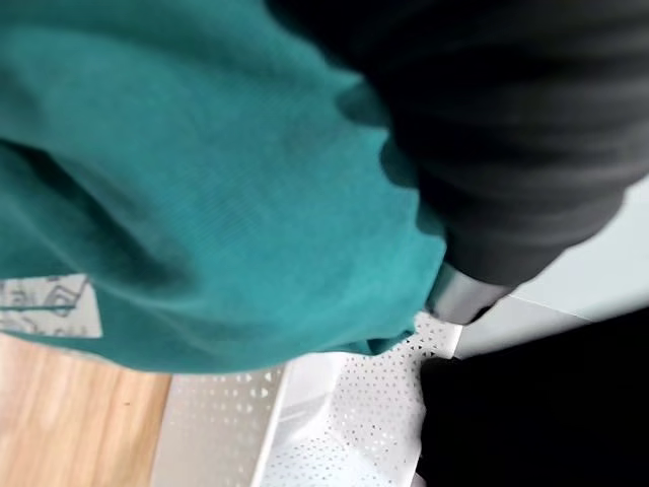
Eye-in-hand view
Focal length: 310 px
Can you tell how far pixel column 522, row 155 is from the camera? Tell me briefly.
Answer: Pixel column 522, row 155 is at a depth of 2.0 in.
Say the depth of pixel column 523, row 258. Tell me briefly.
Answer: The depth at pixel column 523, row 258 is 2.6 in.
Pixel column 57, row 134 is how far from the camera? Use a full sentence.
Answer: The camera sees pixel column 57, row 134 at a depth of 1.9 in.
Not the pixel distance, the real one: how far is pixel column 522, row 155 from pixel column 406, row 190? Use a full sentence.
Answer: The distance of pixel column 522, row 155 from pixel column 406, row 190 is about 0.8 in.
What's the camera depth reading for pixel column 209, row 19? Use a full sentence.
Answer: Pixel column 209, row 19 has a depth from the camera of 1.8 in.
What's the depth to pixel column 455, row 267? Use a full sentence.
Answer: The camera is separated from pixel column 455, row 267 by 2.9 in.
